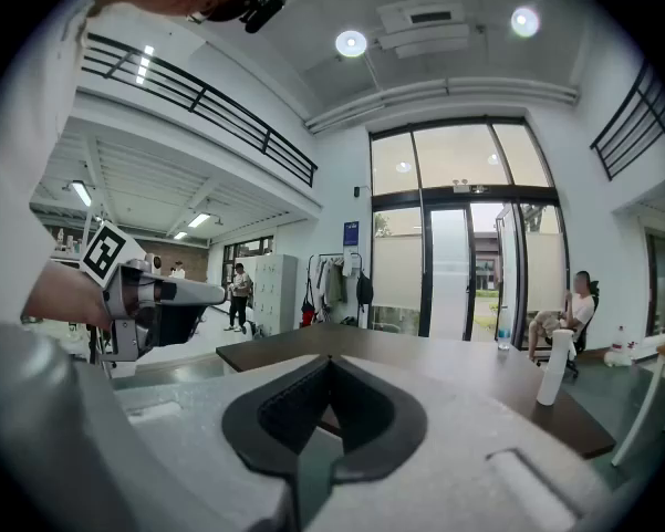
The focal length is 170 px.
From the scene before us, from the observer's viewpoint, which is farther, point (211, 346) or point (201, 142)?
point (211, 346)

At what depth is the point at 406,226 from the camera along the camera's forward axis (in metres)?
2.800

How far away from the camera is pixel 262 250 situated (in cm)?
456.2

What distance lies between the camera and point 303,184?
2.825m

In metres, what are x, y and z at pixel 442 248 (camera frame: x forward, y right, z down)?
(2.469, 1.788, -0.301)

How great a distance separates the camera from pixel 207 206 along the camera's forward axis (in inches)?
120.97

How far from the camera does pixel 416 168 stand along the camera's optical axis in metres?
2.726

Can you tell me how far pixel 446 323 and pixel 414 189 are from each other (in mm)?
2344

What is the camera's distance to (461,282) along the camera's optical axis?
7.424ft

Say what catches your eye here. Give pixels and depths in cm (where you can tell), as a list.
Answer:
- white bottle (552, 366)
- tabletop (439, 358): 58.1 cm

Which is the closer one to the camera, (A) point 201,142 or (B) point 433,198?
(A) point 201,142

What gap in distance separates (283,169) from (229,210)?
191.4cm

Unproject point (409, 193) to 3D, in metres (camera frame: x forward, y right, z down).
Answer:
(2.733, 1.379, -1.312)

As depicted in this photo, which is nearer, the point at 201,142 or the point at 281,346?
the point at 281,346

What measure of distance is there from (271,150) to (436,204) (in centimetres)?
295.6

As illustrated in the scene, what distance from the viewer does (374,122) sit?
9.705ft

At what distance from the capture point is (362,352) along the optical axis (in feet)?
2.211

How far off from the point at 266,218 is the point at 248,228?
0.847m
